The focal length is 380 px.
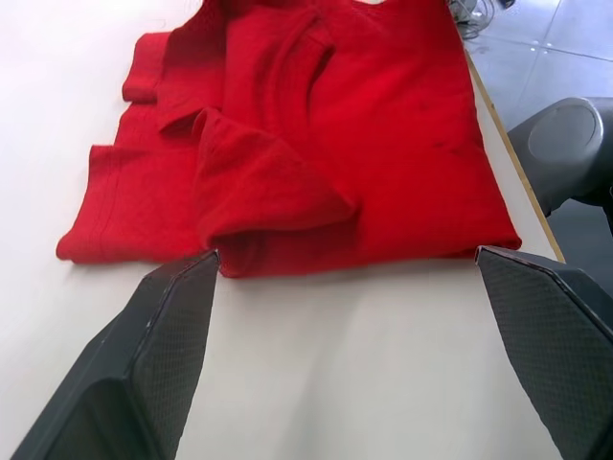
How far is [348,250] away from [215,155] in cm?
7.1

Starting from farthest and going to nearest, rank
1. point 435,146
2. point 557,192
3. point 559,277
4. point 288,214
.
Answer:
point 557,192
point 435,146
point 288,214
point 559,277

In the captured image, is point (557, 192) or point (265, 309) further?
point (557, 192)

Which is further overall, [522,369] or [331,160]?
[331,160]

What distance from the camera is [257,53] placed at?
0.231 m

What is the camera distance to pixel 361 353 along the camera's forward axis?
155 millimetres

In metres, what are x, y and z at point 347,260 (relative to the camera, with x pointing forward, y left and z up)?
(0.170, -0.020, -0.014)

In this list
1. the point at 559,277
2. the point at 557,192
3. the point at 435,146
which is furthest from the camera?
the point at 557,192

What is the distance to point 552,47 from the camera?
108.6cm

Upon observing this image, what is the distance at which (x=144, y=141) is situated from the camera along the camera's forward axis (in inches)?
8.89

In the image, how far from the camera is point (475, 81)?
23.9cm

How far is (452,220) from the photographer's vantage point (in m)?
0.169

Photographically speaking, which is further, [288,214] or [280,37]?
[280,37]

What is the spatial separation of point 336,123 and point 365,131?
1.6cm

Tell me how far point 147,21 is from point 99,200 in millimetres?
196

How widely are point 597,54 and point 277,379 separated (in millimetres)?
1376

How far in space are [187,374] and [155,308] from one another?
0.73 inches

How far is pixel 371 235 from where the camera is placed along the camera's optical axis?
0.559ft

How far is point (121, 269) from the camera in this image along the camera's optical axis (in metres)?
0.186

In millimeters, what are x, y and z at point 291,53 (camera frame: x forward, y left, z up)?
(239, 7, 113)

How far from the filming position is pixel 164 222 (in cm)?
19.0

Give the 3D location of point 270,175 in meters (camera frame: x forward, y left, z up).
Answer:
(0.144, 0.012, 0.021)

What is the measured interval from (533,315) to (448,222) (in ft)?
0.318
